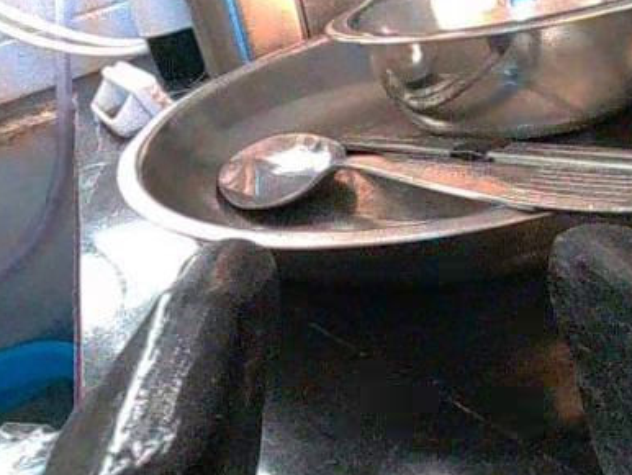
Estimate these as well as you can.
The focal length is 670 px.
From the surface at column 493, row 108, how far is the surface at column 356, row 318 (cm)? Close to 8.3 cm.
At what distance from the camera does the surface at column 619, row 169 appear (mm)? Roughly 124 mm from the viewpoint.
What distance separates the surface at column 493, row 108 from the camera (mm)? That's 195 mm.
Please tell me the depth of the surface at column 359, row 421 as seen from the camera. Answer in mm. The surface at column 359, row 421 sits about 125 mm away.
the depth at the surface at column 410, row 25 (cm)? Close to 24.8 cm.
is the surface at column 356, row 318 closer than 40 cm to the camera Yes.
